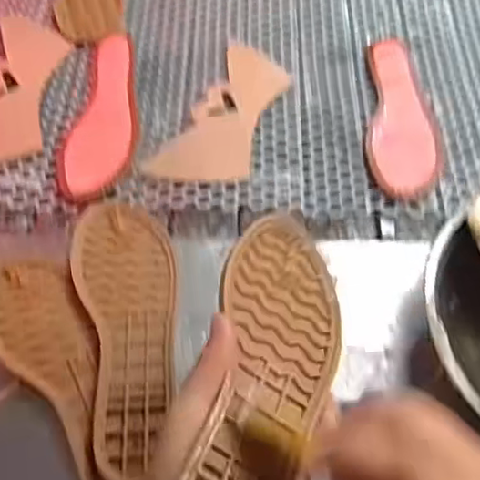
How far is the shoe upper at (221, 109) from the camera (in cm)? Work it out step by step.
Endpoints: (265, 54), (168, 181)
True size ≈ 17.4 cm
Size in pixels = √((265 − 168)² + (181 − 54)²) = 160 px
Focal length ≈ 590 px
Distance = focal length × true size / size in pixels = 590 × 17.4 / 160 = 64.2 cm
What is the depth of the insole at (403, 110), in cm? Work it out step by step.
Endpoints: (388, 39), (410, 200)
True size ≈ 17.7 cm
Size in pixels = √((410 − 388)² + (200 − 39)²) = 162 px
Distance = focal length × true size / size in pixels = 590 × 17.7 / 162 = 64.5 cm
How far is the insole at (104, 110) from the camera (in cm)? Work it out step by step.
Endpoints: (127, 36), (70, 201)
True size ≈ 19.0 cm
Size in pixels = √((127 − 70)² + (201 − 36)²) = 175 px
Distance = focal length × true size / size in pixels = 590 × 19.0 / 175 = 64.1 cm
